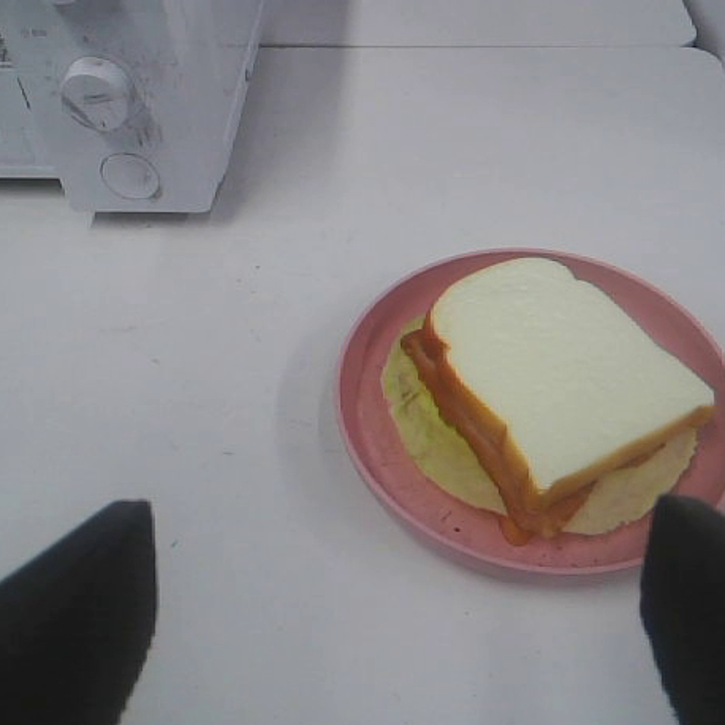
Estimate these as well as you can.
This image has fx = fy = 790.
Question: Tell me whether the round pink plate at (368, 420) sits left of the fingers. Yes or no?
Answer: Yes

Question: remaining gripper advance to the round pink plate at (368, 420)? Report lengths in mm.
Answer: About 278 mm.

